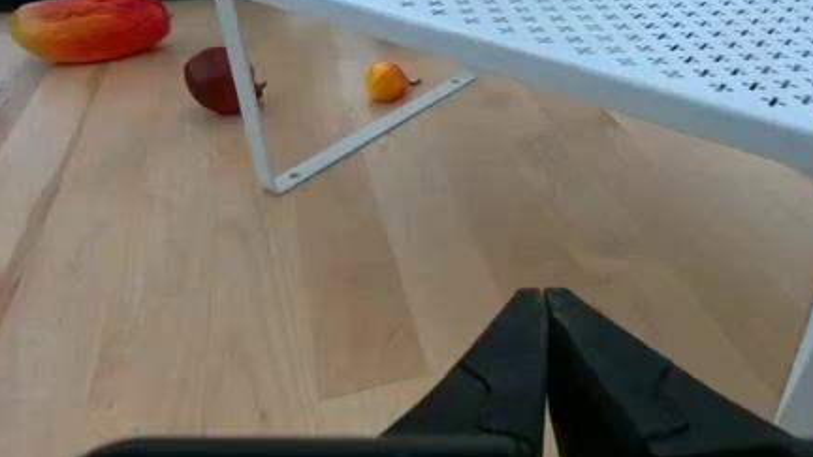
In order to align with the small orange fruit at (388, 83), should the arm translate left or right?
left
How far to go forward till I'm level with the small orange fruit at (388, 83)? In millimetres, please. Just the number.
374
